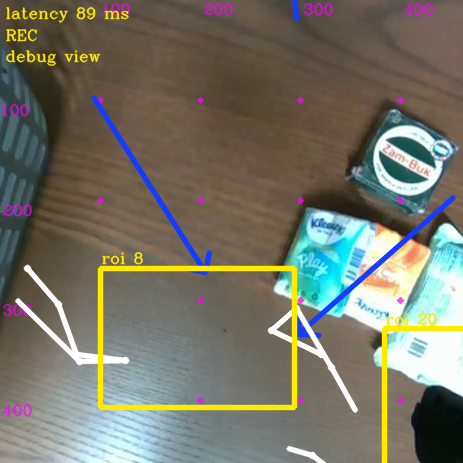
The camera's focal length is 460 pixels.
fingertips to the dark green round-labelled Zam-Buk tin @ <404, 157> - 332 mm
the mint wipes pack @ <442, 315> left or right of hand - Right
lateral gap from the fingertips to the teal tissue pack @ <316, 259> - Right 95 mm
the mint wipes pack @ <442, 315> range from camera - 349 mm
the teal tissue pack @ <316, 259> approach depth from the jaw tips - 235 mm
